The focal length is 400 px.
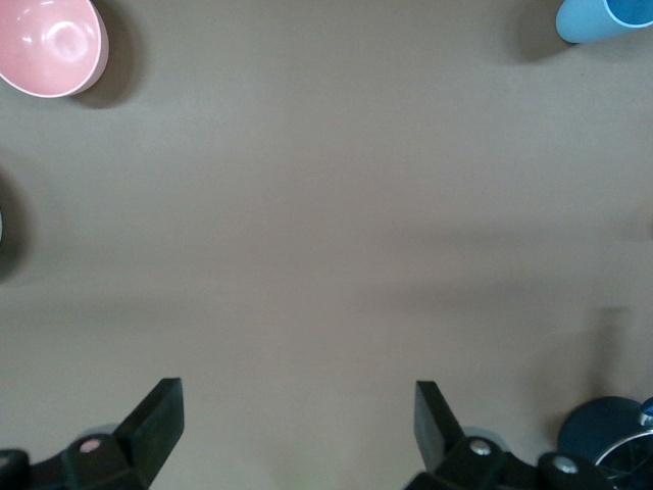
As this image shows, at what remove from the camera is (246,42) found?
483 mm

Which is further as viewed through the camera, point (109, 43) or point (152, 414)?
point (109, 43)

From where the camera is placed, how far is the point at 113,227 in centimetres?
53.6

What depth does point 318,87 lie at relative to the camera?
0.495 metres

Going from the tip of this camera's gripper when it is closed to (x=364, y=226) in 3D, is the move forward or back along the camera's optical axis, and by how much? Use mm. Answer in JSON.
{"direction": "forward", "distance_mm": 373}

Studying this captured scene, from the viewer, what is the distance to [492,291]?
0.560 m

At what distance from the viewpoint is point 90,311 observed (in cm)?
56.5

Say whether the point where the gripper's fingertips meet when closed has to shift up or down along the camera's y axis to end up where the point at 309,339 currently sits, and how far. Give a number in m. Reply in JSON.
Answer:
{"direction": "down", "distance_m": 0.075}

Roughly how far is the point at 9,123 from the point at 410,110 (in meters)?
0.517

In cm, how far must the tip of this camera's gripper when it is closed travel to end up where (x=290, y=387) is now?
45.9

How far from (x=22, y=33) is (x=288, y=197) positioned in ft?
1.200

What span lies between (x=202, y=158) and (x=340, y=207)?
7.53 inches

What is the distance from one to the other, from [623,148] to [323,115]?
397 mm

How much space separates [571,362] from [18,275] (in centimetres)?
81.4

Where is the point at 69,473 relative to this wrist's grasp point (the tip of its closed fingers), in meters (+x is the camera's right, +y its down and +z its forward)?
(-0.053, -0.004, -0.067)

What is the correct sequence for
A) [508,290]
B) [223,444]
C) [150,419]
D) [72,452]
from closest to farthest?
[72,452]
[150,419]
[508,290]
[223,444]

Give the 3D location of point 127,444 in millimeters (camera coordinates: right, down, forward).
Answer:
(-58, 57, 112)

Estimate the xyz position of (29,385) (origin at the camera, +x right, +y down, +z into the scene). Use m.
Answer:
(-0.455, 0.210, 0.593)

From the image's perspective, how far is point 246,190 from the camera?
20.58 inches

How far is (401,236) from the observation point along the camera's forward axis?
541mm

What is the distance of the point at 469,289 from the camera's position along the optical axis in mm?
559

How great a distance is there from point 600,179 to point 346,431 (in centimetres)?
51.4

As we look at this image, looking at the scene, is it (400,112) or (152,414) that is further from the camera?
(400,112)

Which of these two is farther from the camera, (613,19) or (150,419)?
(613,19)

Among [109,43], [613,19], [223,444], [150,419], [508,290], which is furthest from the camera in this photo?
[223,444]

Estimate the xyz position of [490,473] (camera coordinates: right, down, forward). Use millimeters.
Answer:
(39, 55, 95)

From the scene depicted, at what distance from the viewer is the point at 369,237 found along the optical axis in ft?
1.774
